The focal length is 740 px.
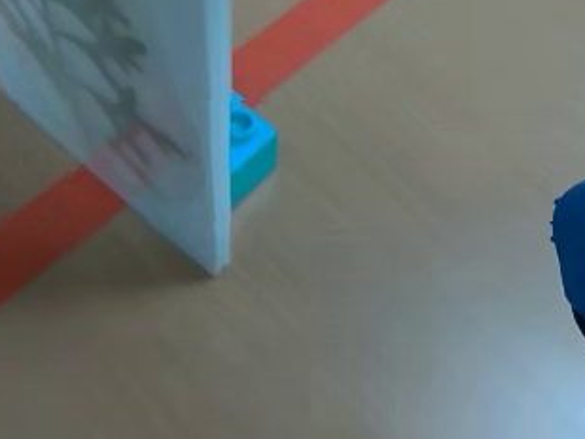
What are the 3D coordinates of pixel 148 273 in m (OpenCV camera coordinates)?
(-0.040, 0.015, 0.207)

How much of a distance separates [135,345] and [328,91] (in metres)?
0.097

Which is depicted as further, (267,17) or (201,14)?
(267,17)

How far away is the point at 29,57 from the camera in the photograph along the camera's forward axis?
7.36 inches

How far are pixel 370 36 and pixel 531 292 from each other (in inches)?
3.86

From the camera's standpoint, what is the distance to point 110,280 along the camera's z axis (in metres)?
0.206

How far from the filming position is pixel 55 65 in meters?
0.177

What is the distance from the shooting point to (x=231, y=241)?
21.1cm

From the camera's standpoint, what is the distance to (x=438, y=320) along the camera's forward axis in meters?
0.203

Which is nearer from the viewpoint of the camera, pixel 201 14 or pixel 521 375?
pixel 201 14

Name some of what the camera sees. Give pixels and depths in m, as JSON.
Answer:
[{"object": "cyan block", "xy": [254, 146], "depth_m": 0.199}]

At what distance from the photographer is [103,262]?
8.21 inches

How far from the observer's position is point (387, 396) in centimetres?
19.4

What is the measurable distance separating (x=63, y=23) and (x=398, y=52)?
0.393 ft

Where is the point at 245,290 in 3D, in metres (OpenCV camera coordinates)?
(-0.013, 0.019, 0.205)

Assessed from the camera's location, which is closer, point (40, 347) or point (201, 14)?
point (201, 14)

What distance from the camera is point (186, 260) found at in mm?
209

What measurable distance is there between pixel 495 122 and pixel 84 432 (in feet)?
0.487
